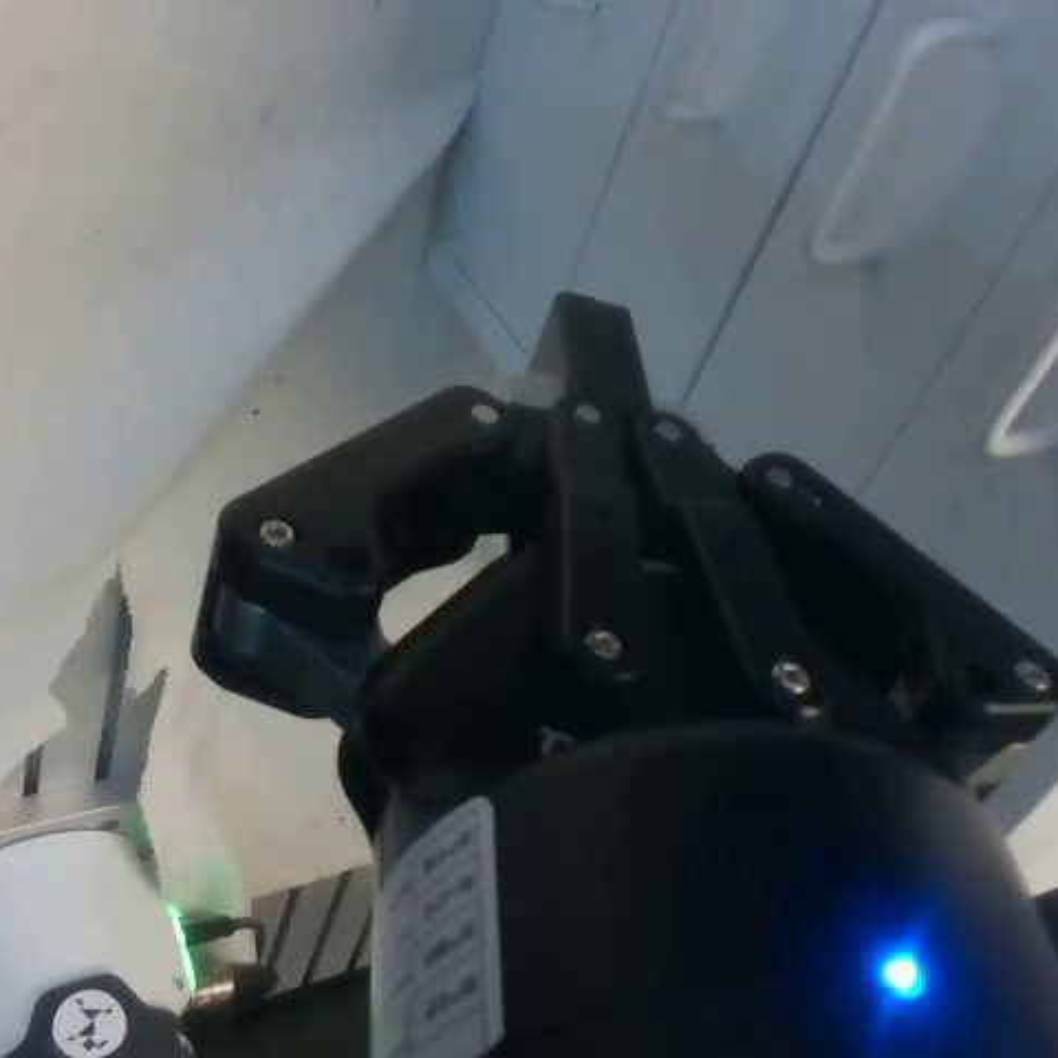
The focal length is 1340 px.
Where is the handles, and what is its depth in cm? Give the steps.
Location: (887, 135)
Endpoints: (864, 125), (965, 173)
Apparent size = √((965 − 864)² + (173 − 125)²) = 112 px
Actual size ≈ 2.8 cm
Depth = focal length × actual size / apparent size = 1340 × 2.8 / 112 = 33.5 cm
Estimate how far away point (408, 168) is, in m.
0.528
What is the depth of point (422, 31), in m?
0.503
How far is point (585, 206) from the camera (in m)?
0.474
